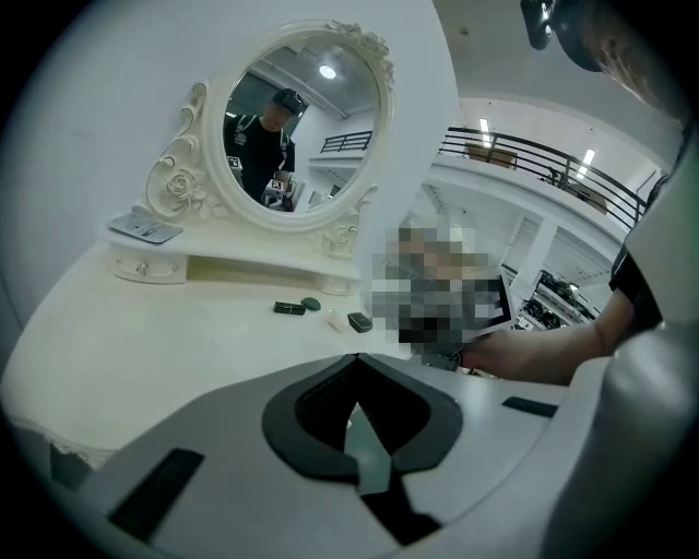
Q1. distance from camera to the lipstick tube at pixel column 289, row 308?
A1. about 15 in

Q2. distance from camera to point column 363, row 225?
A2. about 25 in

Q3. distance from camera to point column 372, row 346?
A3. about 16 in

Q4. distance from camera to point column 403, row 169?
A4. about 25 in

